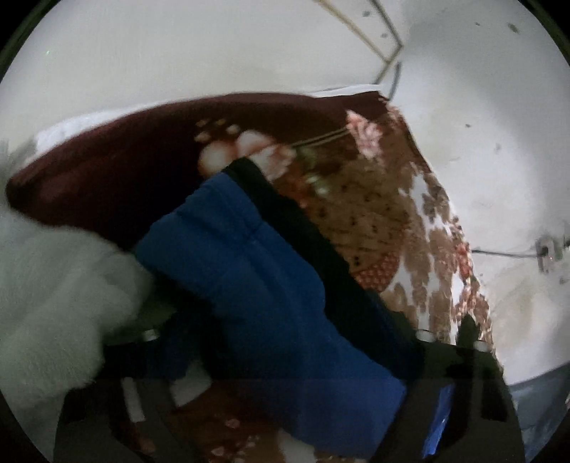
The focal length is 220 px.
- Who's closer to the camera, pixel [425, 284] or pixel [191, 126]?
- Pixel [191, 126].
- Who's closer to the camera, pixel [443, 322] or pixel [316, 79]?
- Pixel [316, 79].
- Who's closer to the camera, pixel [139, 134] or pixel [389, 203]?
- Pixel [139, 134].
- Tell me the distance from the camera to pixel [441, 92].
- 19.0 inches.
